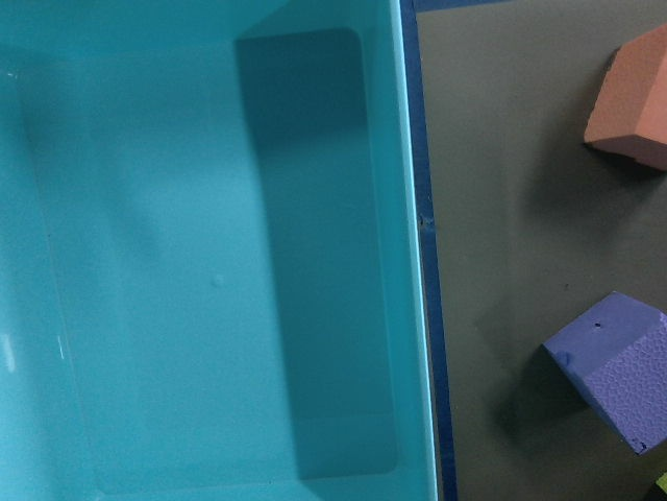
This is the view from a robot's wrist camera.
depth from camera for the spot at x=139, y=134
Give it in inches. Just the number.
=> 12.2
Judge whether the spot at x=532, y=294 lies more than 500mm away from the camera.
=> No
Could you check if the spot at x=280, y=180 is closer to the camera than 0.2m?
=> No
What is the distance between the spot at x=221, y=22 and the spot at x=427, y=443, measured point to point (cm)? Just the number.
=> 24.7
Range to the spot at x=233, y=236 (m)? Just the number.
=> 0.319
